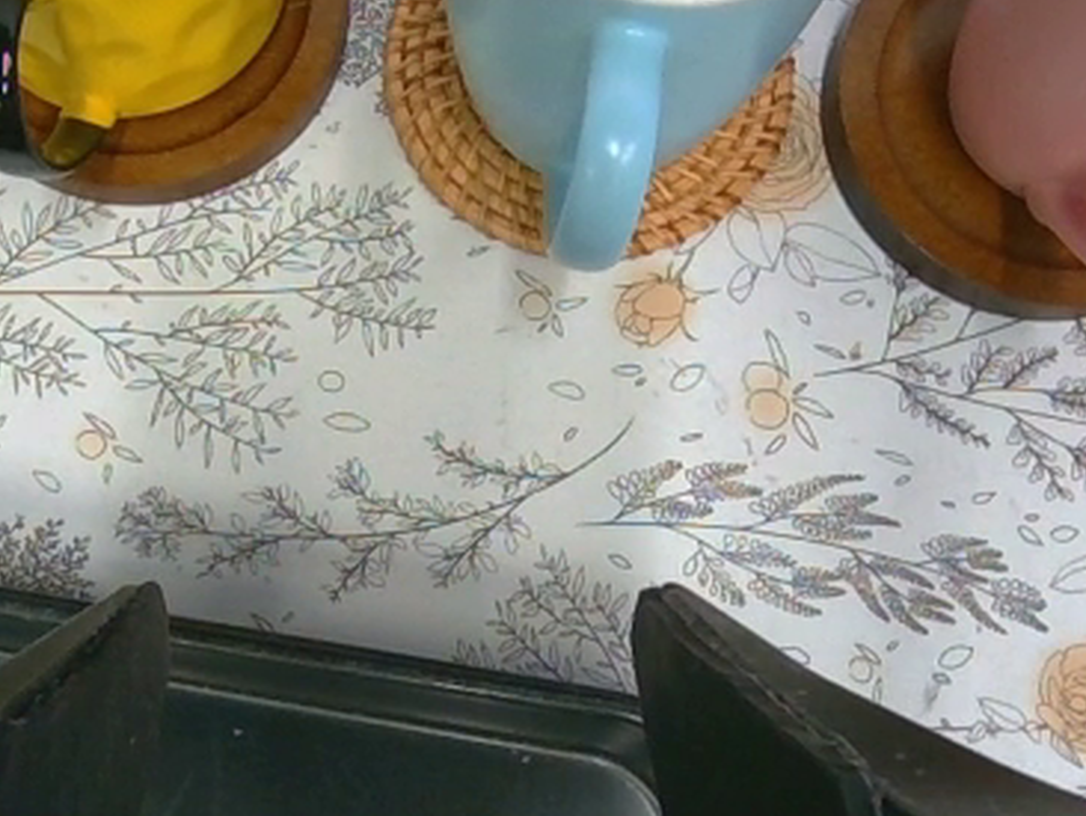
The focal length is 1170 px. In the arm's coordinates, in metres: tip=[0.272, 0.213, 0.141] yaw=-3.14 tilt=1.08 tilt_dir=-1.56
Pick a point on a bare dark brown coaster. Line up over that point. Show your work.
Bare dark brown coaster: pixel (200, 146)
Where the gripper would land: (415, 657)
Error right in the image ≈ -0.055 m
Error up in the image ≈ 0.127 m
Image right, in the arm's axes = (cos(yaw), sin(yaw)) = (cos(-3.14), sin(-3.14)) = (-1.000, -0.002)
Image up, in the arm's axes = (-sin(yaw), cos(yaw)) = (0.002, -1.000)
Move = error right · image right + error up · image up = -0.055 · (-1.000, -0.002) + 0.127 · (0.002, -1.000) = (0.055, -0.127) m
Target = tip + move = (0.272, 0.213) + (0.055, -0.127) = (0.327, 0.086) m
Distance to move = √(0.055² + (-0.127)²) = 0.138 m
Already lined up (within 0.02 m)? 0.138 ≥ 0.02, so no
